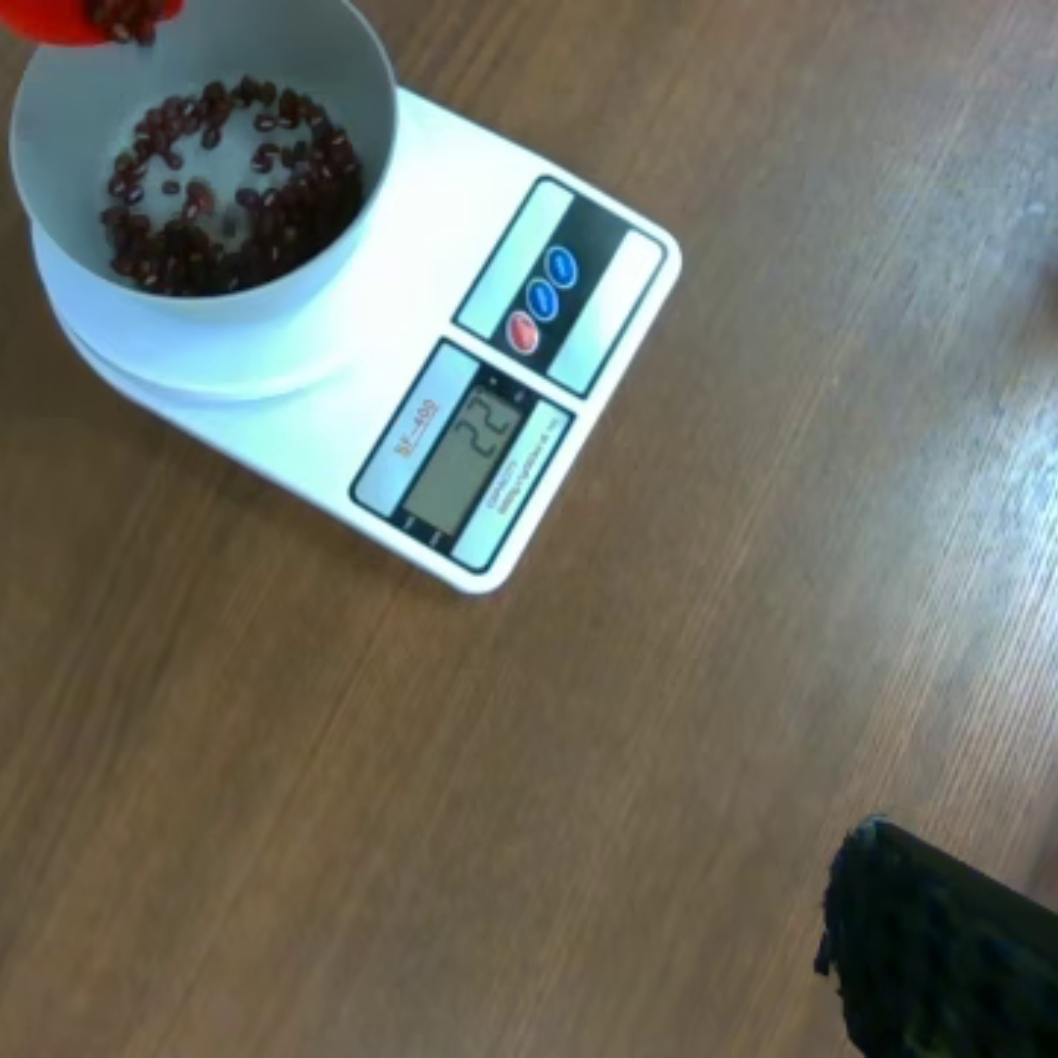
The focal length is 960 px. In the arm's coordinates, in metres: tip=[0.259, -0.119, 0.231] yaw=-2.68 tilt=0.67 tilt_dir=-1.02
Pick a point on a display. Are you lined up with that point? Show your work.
Display: pixel (454, 474)
Where the gripper would land if lowered vertically: (449, 773)
Gap right in the picture: about 0.003 m
Gap up in the picture: about 0.102 m
Picture right, in the arm's axes = (cos(yaw), sin(yaw)) = (cos(-2.68), sin(-2.68)) = (-0.895, -0.445)
Picture up, in the arm's axes = (-sin(yaw), cos(yaw)) = (0.445, -0.895)
Move = gap right * picture right + gap up * picture up = 0.003 * (-0.895, -0.445) + 0.102 * (0.445, -0.895) = (0.043, -0.093) m
Target = tip + move = (0.259, -0.119) + (0.043, -0.093) = (0.302, -0.212) m
Length of the move = sqrt(0.043^2 + (-0.093)^2) = 0.102 m
Lined up (within 0.02 m)? 0.102 >= 0.02, so no
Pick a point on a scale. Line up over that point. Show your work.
Scale: pixel (409, 401)
Where the gripper would land if lowered vertically: (449, 773)
Gap right in the picture: about -0.013 m
Gap up in the picture: about 0.128 m
Picture right, in the arm's axes = (cos(yaw), sin(yaw)) = (cos(-2.68), sin(-2.68)) = (-0.895, -0.445)
Picture up, in the arm's axes = (-sin(yaw), cos(yaw)) = (0.445, -0.895)
Move = gap right * picture right + gap up * picture up = -0.013 * (-0.895, -0.445) + 0.128 * (0.445, -0.895) = (0.069, -0.109) m
Target = tip + move = (0.259, -0.119) + (0.069, -0.109) = (0.328, -0.228) m
Length of the move = sqrt(0.069^2 + (-0.109)^2) = 0.129 m
Lined up before moving (within 0.02 m)? 0.129 >= 0.02, so no
